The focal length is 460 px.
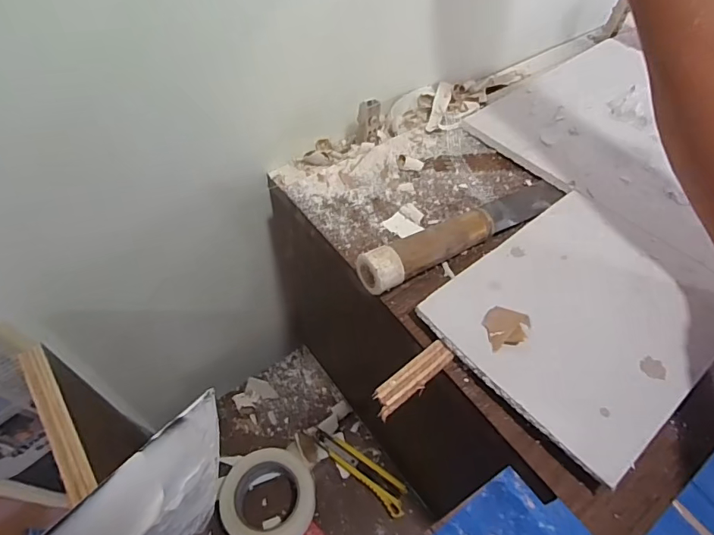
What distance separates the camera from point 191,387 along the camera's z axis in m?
0.660

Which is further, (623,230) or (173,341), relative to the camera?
(173,341)

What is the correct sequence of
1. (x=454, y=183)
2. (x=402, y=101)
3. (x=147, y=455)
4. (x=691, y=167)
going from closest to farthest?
(x=147, y=455), (x=691, y=167), (x=454, y=183), (x=402, y=101)

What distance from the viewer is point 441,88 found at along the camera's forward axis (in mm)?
564

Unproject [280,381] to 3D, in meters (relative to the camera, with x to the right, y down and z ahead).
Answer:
(-0.119, 0.179, 0.716)

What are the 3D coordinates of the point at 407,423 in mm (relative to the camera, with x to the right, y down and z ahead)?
(73, 224, 654)

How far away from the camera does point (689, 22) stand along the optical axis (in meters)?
0.286

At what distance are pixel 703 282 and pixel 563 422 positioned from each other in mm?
184

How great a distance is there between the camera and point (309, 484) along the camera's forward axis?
58.6 cm

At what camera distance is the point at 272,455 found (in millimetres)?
608

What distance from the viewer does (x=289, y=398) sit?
0.699 meters

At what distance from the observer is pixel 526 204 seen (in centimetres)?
43.9

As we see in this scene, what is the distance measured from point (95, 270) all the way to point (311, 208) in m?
0.237

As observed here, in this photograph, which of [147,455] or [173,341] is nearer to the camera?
[147,455]

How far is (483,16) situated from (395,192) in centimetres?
27.0

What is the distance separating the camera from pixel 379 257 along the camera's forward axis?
1.143 feet

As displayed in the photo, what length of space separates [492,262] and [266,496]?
458mm

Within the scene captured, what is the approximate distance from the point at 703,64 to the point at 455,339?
238 millimetres

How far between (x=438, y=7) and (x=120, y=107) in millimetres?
339

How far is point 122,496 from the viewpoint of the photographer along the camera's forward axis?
0.669 feet

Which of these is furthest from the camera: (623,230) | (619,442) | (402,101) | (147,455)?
(402,101)

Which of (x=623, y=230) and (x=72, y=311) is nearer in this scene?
(x=623, y=230)

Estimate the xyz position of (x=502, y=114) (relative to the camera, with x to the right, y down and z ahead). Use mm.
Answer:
(165, -173, 522)
